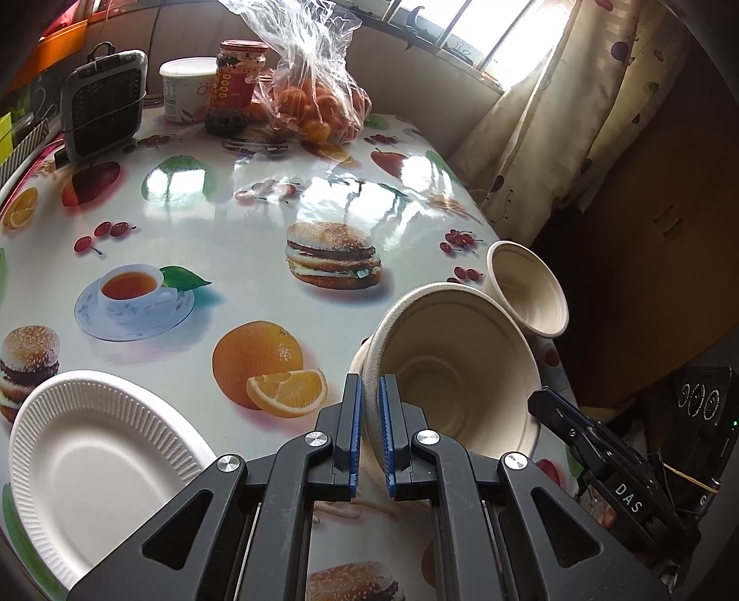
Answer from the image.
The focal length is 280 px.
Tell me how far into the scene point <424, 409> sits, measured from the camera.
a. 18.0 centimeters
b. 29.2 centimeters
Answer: a.
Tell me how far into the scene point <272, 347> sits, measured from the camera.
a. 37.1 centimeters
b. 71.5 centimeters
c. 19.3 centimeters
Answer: c.
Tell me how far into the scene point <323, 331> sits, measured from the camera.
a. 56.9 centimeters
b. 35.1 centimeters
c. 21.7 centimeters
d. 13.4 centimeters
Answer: c.
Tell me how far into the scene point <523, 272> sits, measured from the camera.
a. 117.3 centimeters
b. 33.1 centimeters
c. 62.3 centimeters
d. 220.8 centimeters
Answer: b.
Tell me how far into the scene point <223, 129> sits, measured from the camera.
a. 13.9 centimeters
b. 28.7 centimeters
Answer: b.
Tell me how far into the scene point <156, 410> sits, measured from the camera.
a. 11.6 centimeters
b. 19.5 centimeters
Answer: a.
